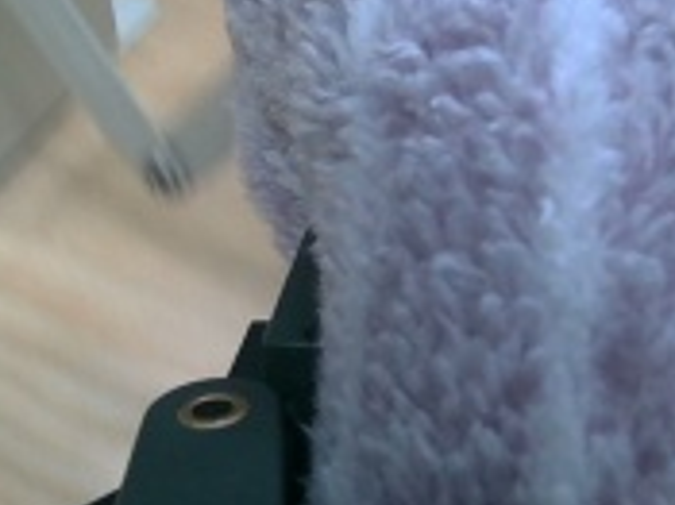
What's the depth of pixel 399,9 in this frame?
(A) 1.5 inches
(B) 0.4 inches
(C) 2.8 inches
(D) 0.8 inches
(C) 2.8 inches
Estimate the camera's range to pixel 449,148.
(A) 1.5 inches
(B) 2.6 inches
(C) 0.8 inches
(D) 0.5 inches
(B) 2.6 inches
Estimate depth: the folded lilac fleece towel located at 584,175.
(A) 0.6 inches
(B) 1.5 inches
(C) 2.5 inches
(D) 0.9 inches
(C) 2.5 inches
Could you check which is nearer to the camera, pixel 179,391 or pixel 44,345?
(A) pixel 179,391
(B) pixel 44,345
(A) pixel 179,391
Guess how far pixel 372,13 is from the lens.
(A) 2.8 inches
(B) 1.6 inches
(A) 2.8 inches
